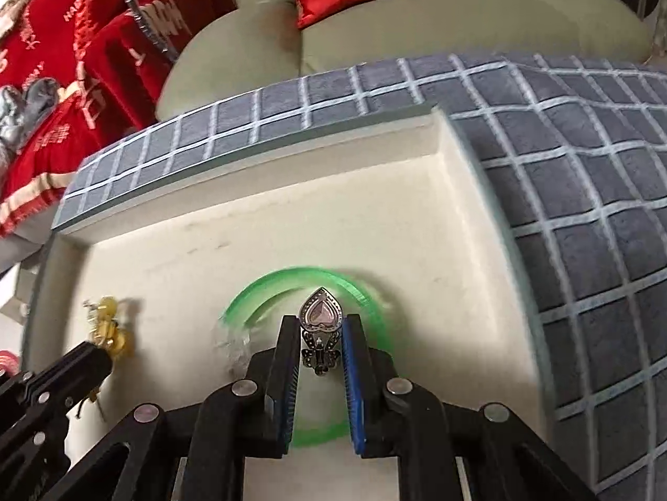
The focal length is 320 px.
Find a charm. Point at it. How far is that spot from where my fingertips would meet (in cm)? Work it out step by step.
Where the fingertips would meet: pixel (321, 334), depth ≈ 12.9 cm
Charm: pixel (319, 314), depth ≈ 13.0 cm
Forward = object depth - fingertip depth = 13.0 - 12.9 = 0.1 cm
Right of the fingertips ≈ 0.0 cm
Down from the fingertips ≈ -0.8 cm
Distance = √(forward² + right² + down²) = √(0.1² + 0.0² + (-0.8)²) = 0.8 cm
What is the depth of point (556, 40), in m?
0.322
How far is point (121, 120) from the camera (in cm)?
62.1
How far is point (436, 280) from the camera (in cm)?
13.3
